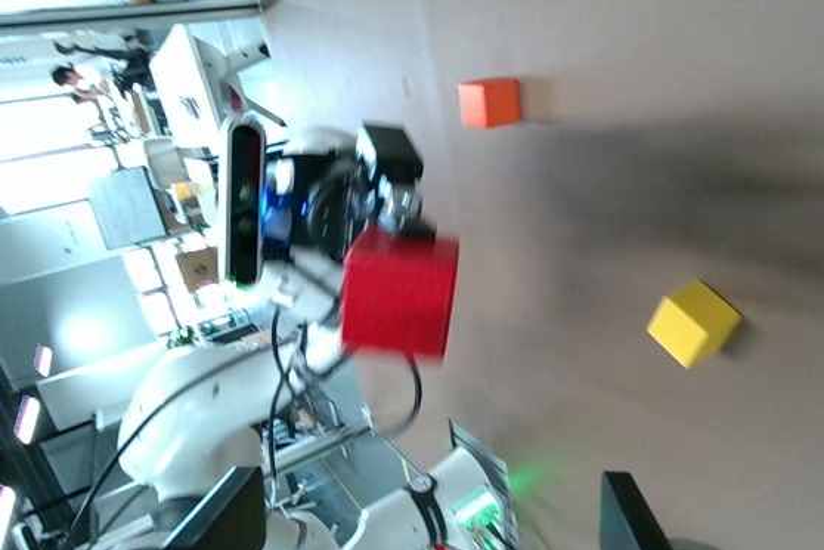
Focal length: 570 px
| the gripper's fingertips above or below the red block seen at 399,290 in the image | below |
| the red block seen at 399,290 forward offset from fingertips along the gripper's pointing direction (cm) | 18 |
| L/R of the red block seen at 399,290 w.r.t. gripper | left |
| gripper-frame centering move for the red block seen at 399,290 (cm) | left: 3 and up: 3 |
